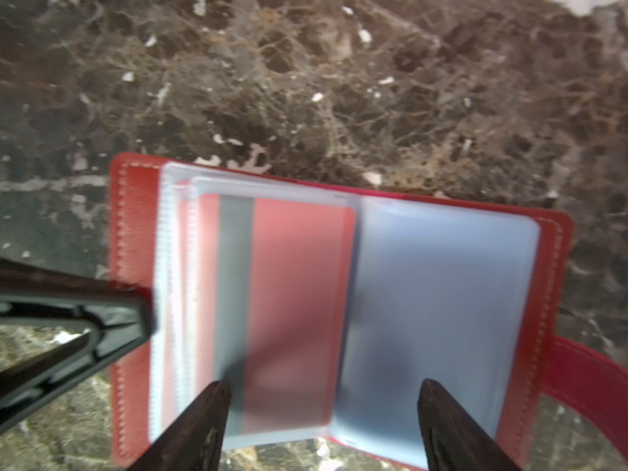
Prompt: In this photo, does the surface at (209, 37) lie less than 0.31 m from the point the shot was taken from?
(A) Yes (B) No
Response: A

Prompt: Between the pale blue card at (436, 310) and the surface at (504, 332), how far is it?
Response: 0.025 m

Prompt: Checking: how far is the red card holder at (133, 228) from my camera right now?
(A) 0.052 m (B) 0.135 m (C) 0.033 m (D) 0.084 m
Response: D

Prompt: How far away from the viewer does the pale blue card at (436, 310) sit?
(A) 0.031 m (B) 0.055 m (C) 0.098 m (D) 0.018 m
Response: C

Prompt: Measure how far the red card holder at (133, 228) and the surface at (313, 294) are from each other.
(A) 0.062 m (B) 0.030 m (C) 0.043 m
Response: A

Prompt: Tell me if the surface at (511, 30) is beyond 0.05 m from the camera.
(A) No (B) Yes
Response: B

